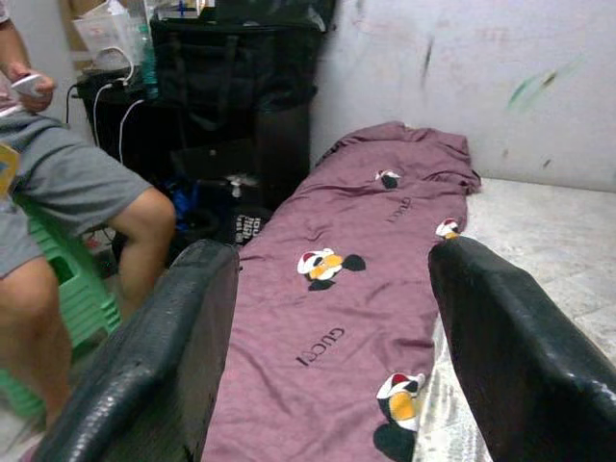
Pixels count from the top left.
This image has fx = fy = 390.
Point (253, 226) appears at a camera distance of 121 cm.
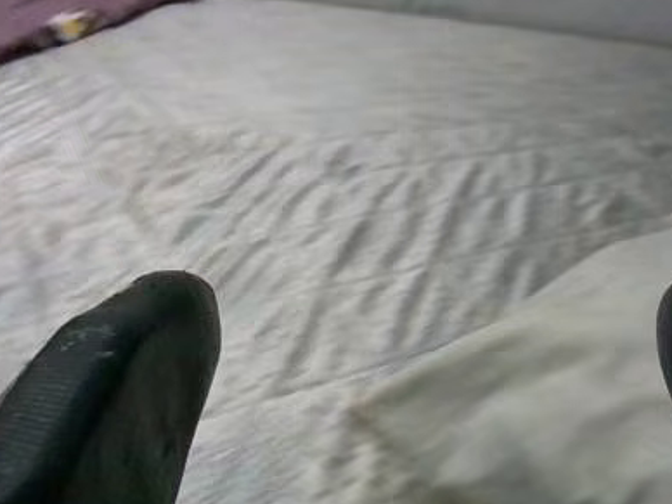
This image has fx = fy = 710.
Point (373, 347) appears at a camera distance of 48 cm.
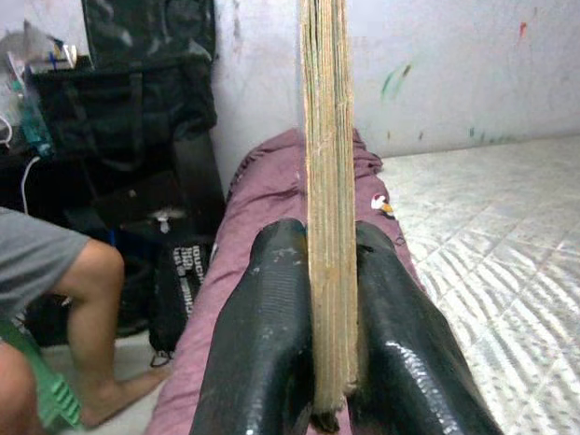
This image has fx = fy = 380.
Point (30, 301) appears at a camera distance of 79 cm.
